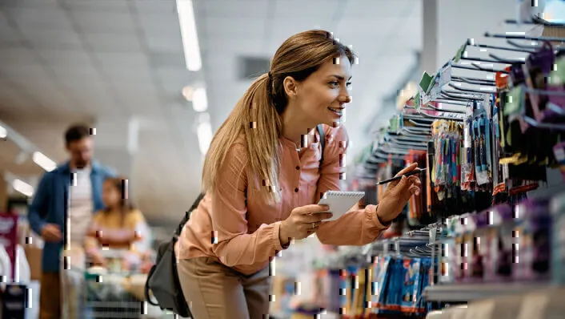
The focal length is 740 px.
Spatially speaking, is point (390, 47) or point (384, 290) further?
point (390, 47)

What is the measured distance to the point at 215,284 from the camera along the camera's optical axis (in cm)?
281

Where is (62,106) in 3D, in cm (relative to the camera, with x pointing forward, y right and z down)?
(1186, -351, -85)

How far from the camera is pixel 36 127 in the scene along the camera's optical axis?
13.1 meters

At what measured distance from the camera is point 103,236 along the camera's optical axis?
597 cm

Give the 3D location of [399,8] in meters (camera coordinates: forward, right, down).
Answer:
(7.16, 1.13, -1.45)

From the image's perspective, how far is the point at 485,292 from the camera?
1.63 metres

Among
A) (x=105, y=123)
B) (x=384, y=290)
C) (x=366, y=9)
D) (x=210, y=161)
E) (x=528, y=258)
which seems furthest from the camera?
(x=105, y=123)

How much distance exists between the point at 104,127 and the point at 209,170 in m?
10.6

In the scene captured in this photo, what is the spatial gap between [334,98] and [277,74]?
239 millimetres

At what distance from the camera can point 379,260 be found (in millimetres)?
3436

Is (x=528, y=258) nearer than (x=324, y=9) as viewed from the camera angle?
Yes

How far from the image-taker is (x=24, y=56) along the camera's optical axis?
30.8 ft

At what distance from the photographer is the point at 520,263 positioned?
1.53m

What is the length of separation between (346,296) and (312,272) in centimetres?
328

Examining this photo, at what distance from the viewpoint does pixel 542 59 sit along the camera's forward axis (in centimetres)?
201

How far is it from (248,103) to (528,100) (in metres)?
1.11

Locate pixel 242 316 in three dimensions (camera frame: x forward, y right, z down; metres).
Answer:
(2.82, -0.15, 0.59)

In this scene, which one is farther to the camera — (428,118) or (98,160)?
(98,160)

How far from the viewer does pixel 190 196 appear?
22859 millimetres

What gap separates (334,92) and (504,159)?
0.65m

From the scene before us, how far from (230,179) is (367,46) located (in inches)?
231

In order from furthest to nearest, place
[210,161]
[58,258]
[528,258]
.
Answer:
[58,258] > [210,161] > [528,258]
